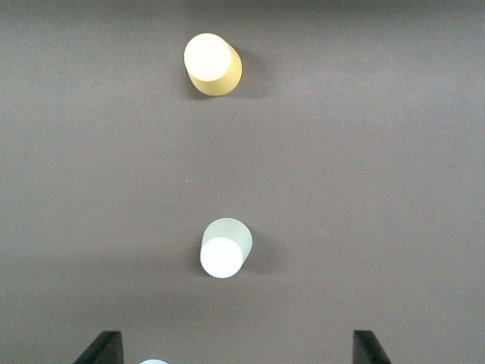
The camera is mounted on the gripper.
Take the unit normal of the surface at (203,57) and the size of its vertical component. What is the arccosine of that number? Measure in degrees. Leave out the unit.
2
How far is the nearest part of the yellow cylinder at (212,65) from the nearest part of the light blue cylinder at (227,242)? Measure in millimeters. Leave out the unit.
174
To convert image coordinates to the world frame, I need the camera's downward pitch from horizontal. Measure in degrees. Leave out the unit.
83
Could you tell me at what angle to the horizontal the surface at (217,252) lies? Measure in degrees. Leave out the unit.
2
